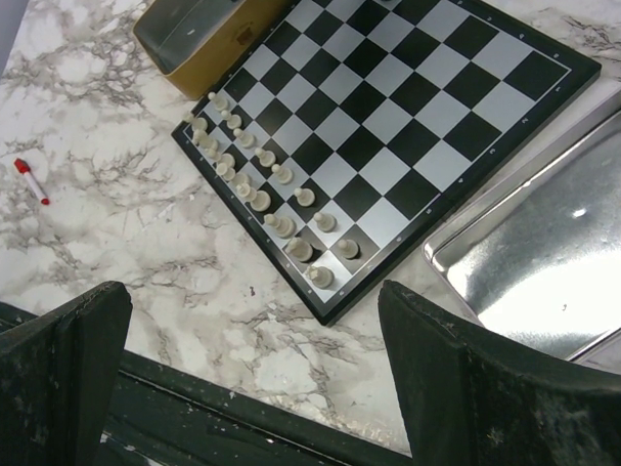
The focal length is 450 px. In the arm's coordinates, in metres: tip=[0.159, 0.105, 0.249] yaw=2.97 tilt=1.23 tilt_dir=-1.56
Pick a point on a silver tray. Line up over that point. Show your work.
Silver tray: pixel (559, 257)
Spot straight below the gripper: (400, 340)
Offset right in the image ≈ 0.116 m
Offset up in the image ≈ 0.052 m
Image right, in the arm's axes = (cos(yaw), sin(yaw)) = (cos(2.97), sin(2.97)) = (-0.985, 0.171)
Image up, in the arm's axes = (-sin(yaw), cos(yaw)) = (-0.171, -0.985)
Move = offset right * image right + offset up * image up = 0.116 * (-0.985, 0.171) + 0.052 * (-0.171, -0.985) = (-0.123, -0.031) m
New position = tip + move = (0.159, 0.105) + (-0.123, -0.031) = (0.036, 0.074) m
Distance to move = sqrt((-0.123)^2 + (-0.031)^2) = 0.127 m
Already lined up (within 0.02 m)? 0.127 >= 0.02, so no
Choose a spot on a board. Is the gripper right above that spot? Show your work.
Board: pixel (393, 93)
Spot straight below the gripper: (400, 340)
Offset right in the image ≈ 0.018 m
Offset up in the image ≈ 0.207 m
Image right, in the arm's axes = (cos(yaw), sin(yaw)) = (cos(2.97), sin(2.97)) = (-0.985, 0.171)
Image up, in the arm's axes = (-sin(yaw), cos(yaw)) = (-0.171, -0.985)
Move = offset right * image right + offset up * image up = 0.018 * (-0.985, 0.171) + 0.207 * (-0.171, -0.985) = (-0.053, -0.201) m
New position = tip + move = (0.159, 0.105) + (-0.053, -0.201) = (0.106, -0.096) m
Distance to move = sqrt((-0.053)^2 + (-0.201)^2) = 0.208 m
Lined up (within 0.02 m)? 0.208 >= 0.02, so no
